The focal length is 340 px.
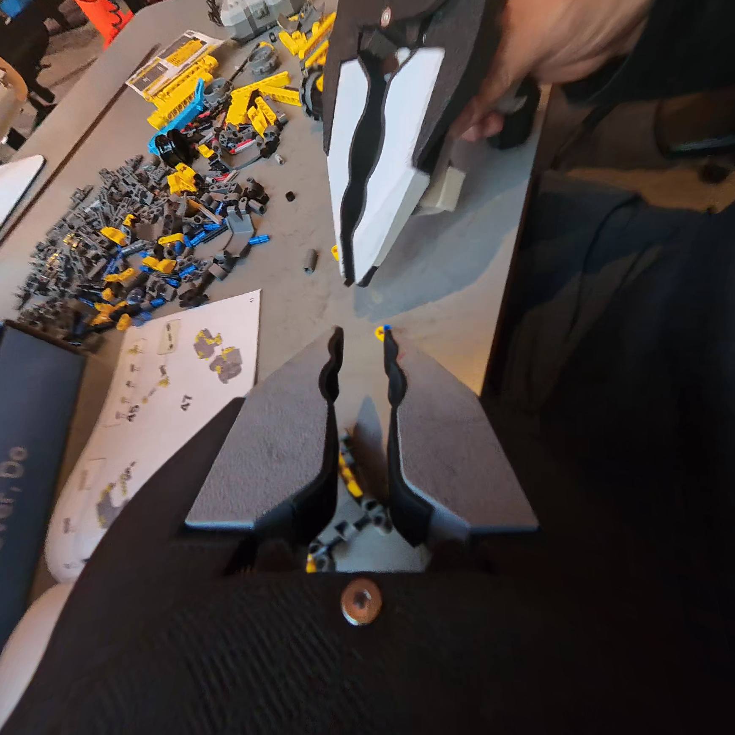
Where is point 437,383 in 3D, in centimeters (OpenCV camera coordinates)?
(2.0, 0.5, 10.0)

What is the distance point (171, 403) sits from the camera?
23.2 centimetres

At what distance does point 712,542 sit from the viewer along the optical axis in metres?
0.115

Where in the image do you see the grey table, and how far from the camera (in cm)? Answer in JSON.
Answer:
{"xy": [433, 274], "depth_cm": 21.3}

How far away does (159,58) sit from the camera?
50.1 centimetres

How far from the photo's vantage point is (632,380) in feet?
0.542

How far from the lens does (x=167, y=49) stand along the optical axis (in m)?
0.509

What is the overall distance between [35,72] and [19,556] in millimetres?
2770

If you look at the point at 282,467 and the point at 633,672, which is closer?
the point at 633,672

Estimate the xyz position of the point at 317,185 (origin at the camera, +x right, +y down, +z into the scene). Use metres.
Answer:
(-0.042, -0.151, 0.281)

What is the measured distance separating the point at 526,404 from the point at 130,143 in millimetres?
543

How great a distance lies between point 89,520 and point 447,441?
22.9cm

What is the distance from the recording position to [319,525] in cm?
7.6

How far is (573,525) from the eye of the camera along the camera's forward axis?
2.53 inches

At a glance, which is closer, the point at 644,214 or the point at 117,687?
the point at 117,687

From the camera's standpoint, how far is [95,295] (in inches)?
11.91

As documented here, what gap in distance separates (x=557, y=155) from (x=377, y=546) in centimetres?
120.7

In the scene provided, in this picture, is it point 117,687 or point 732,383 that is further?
point 732,383
